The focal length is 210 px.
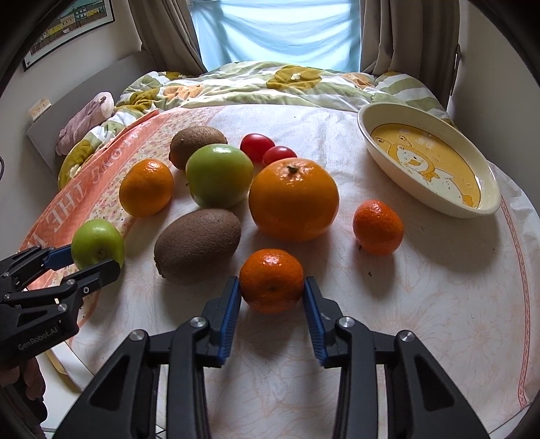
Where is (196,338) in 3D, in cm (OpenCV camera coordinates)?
(-2.8, 4.2, 6.8)

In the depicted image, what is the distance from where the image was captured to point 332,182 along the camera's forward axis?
12.9cm

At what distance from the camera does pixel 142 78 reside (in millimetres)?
853

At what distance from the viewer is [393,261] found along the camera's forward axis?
0.438ft

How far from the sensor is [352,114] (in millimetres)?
259

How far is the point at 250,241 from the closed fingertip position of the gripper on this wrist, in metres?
0.04

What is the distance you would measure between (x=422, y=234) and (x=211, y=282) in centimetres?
17.4

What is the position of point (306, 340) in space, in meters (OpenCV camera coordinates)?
(0.022, 0.067, 0.112)

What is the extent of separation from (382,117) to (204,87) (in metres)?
0.95

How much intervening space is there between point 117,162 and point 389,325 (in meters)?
0.40

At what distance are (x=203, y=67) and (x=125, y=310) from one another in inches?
65.95

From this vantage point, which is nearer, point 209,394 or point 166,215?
point 209,394

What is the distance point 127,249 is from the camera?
16.3cm

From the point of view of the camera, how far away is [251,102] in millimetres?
677

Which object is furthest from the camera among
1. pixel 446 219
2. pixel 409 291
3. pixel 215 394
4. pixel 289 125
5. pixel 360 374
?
pixel 289 125

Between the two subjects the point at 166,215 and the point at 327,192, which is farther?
the point at 166,215

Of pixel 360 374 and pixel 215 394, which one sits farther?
pixel 215 394

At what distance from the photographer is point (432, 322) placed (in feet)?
0.34

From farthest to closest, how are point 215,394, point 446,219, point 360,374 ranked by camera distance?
point 446,219 → point 215,394 → point 360,374

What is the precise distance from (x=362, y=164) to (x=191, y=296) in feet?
0.65

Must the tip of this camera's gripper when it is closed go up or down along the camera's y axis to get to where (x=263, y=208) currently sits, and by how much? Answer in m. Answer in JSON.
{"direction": "up", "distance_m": 0.050}

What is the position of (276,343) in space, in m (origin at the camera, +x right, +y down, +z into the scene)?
(0.003, 0.069, 0.113)

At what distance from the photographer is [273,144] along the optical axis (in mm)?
196

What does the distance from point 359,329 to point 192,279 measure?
100 mm

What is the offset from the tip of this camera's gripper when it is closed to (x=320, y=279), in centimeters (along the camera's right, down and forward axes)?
(3.3, -0.4, 0.4)

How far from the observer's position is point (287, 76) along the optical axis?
0.75 m

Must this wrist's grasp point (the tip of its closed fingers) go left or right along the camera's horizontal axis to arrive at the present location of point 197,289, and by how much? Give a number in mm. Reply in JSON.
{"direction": "left", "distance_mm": 53}
